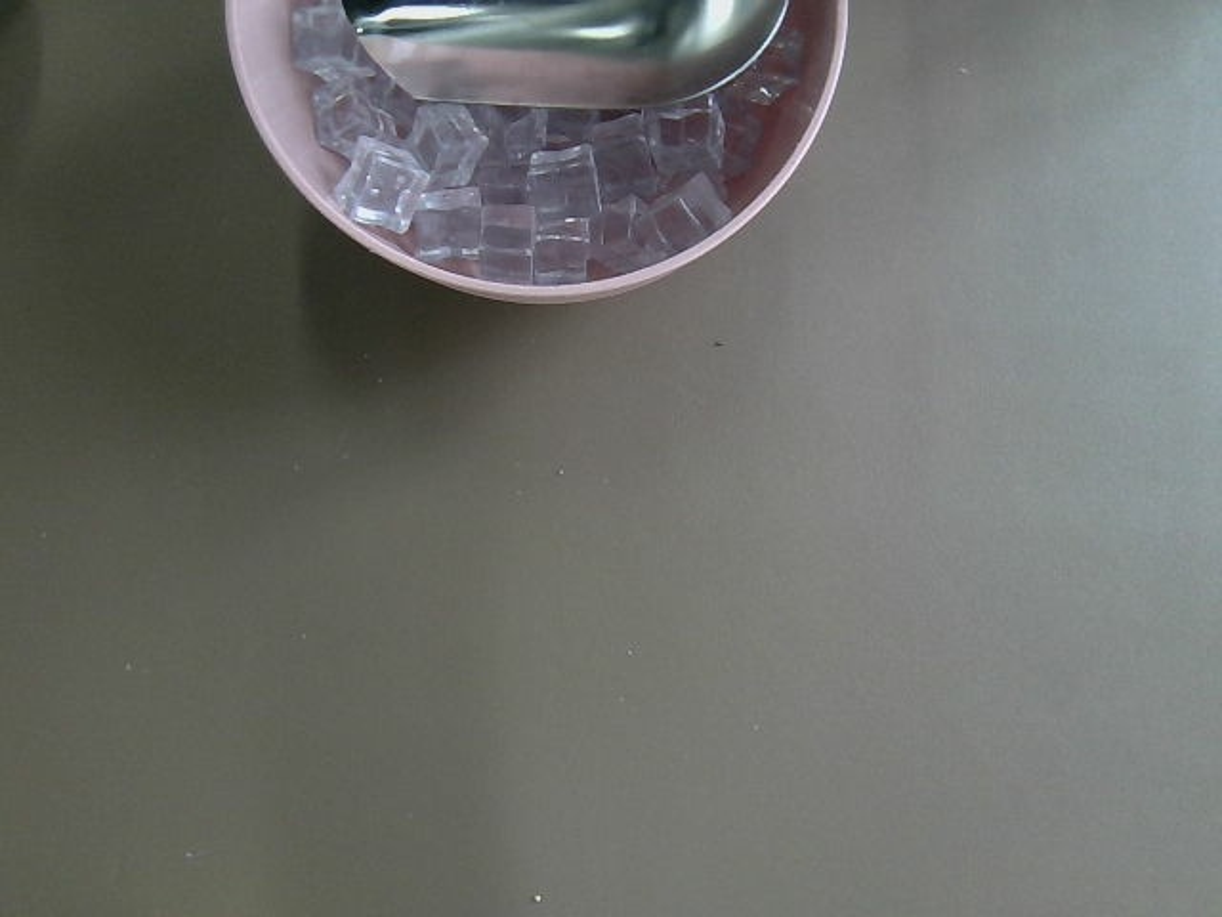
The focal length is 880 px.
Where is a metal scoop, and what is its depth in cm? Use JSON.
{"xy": [493, 52], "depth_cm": 29.1}
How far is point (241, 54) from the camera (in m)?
0.276
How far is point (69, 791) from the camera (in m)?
0.345
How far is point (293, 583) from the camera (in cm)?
35.5
